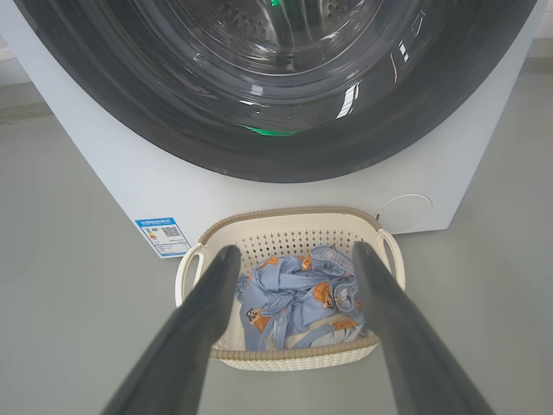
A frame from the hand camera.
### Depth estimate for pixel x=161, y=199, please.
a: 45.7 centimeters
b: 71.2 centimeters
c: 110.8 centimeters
a

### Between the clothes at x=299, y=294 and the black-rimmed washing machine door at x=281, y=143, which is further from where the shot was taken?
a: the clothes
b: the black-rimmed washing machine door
a

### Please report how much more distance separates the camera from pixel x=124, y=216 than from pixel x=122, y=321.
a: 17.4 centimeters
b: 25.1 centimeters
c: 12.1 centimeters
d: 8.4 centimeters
a

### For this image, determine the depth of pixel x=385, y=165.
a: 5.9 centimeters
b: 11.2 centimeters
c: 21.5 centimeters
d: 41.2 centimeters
d

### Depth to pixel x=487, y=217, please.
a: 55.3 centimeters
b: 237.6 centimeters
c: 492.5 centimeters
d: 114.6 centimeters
a

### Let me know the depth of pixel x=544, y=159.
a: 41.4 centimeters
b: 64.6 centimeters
b

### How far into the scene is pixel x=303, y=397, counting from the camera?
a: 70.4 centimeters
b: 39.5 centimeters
b

